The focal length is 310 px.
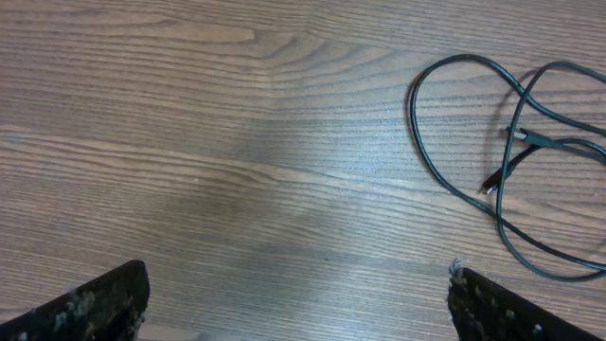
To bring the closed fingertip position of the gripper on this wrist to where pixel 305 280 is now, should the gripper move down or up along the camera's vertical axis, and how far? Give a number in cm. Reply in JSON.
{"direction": "down", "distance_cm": 6.7}

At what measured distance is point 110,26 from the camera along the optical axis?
288mm

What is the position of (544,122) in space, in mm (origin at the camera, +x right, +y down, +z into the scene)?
(222, -45, 281)

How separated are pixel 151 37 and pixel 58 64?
92mm

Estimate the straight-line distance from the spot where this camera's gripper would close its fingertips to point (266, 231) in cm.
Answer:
19.2

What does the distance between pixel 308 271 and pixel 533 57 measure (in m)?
0.29

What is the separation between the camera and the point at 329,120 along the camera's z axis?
28.4 centimetres

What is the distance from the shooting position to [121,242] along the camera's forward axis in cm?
28.5

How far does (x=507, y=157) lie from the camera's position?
27.2 cm

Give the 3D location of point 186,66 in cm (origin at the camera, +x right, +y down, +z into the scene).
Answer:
(-11.0, -9.7, 28.6)

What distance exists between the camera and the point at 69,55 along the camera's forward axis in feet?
0.94

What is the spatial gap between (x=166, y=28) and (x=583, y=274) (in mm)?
448

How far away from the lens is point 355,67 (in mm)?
284

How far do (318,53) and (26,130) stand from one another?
0.932 ft

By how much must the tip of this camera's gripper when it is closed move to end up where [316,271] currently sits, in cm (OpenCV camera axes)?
(1.3, 5.8, 18.7)

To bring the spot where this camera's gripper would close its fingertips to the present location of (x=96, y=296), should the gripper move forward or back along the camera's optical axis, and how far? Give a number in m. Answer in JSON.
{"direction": "back", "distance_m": 0.025}

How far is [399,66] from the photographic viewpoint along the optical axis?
0.931ft

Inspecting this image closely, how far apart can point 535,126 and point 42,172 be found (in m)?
0.46

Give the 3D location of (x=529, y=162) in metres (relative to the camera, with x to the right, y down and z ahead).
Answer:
(0.208, -0.008, 0.281)

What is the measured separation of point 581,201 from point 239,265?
32.1cm

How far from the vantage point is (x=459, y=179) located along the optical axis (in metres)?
0.28

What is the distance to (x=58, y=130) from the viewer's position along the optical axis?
28.7 centimetres
